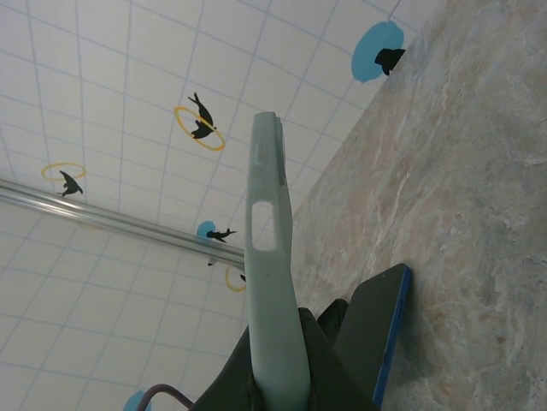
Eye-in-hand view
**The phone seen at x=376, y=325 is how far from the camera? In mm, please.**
About 279 millimetres

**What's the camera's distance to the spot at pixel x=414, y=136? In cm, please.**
About 36.2 centimetres

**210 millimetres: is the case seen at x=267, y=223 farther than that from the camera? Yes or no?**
No

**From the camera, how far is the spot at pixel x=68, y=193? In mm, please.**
About 754 millimetres

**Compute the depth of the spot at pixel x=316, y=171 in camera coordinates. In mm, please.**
About 646 millimetres

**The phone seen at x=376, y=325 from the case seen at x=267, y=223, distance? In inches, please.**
About 8.9 inches

